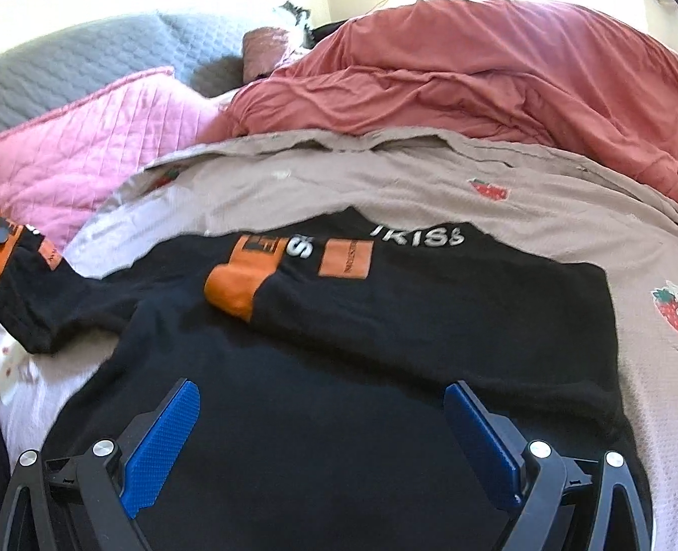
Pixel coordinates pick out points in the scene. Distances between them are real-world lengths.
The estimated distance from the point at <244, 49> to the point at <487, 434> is 1312 mm.
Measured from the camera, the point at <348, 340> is 195 mm away.
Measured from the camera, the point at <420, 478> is 128 mm away.
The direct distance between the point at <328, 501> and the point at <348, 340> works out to 101 mm.
